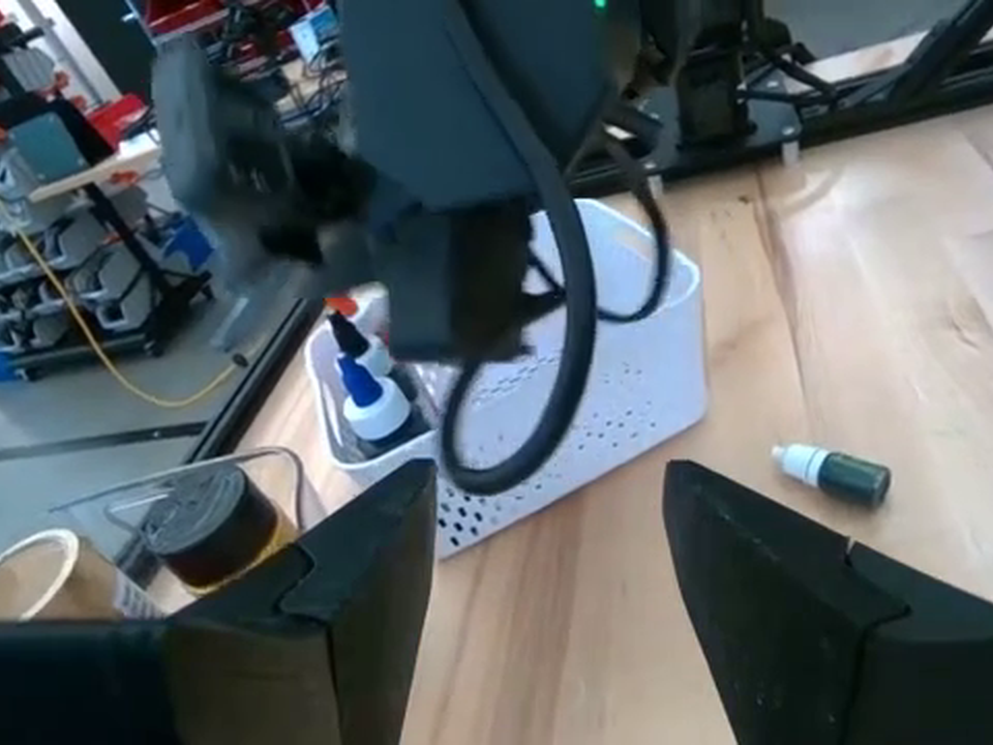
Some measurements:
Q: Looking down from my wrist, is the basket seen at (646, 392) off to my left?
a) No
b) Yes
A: a
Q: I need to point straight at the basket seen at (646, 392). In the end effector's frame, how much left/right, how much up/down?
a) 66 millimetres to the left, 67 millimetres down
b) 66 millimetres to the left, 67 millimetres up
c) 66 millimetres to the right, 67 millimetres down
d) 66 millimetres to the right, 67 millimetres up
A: c
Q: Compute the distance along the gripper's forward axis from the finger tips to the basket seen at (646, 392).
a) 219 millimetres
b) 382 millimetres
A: a
